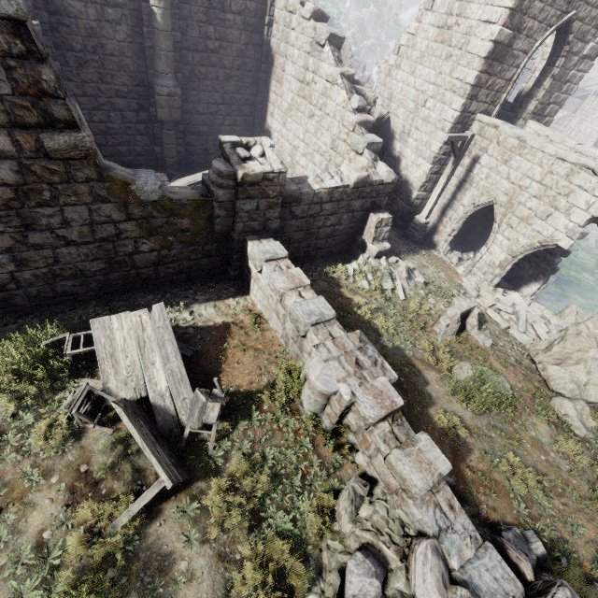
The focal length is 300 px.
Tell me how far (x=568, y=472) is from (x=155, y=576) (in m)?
8.22

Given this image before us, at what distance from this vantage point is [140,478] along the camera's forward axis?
196 inches

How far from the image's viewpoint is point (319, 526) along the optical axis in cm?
480

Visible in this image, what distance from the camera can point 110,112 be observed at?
1271cm

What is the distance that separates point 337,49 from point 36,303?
1267cm

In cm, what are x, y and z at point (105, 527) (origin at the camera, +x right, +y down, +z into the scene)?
(-289, 340, 445)

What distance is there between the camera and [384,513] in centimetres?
500

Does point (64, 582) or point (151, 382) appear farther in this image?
point (151, 382)

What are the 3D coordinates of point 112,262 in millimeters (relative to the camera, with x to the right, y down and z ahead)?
(-4576, -906, 7340)

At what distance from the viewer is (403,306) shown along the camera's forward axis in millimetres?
9867

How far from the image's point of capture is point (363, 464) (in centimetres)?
570

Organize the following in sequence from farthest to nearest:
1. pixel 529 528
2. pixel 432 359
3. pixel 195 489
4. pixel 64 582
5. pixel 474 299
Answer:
pixel 474 299 → pixel 432 359 → pixel 529 528 → pixel 195 489 → pixel 64 582

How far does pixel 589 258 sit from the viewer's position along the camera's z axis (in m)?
26.1

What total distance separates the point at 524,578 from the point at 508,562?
0.77ft

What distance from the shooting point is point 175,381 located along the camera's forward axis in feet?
19.5

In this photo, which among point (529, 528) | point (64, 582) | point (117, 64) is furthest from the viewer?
point (117, 64)

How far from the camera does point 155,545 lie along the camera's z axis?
14.4ft

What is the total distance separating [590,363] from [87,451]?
1164cm

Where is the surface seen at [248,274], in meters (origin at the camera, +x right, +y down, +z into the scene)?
(-1.48, -0.72, 8.70)

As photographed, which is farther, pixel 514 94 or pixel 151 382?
pixel 514 94

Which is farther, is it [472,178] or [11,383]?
[472,178]

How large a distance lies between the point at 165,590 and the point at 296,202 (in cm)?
855

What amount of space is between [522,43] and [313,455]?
15173 mm
